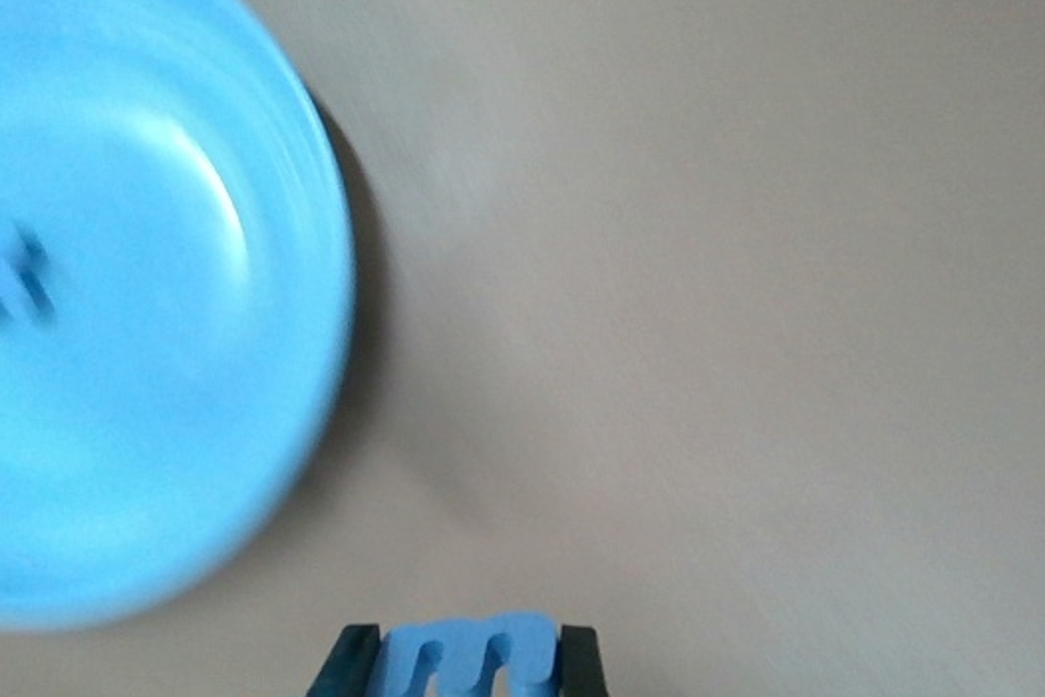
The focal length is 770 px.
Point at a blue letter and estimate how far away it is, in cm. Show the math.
Position in the image: (465, 664)
Edges: (373, 682), (556, 662)
Apparent span = sqrt((556 - 373)^2 + (682 - 662)^2) = 184 px
Physical span ≈ 3.4 cm
Depth = focal length * physical span / apparent span = 770 * 3.4 / 184 = 14.2 cm
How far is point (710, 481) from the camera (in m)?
0.228
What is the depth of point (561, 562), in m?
0.231
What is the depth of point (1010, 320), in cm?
22.1
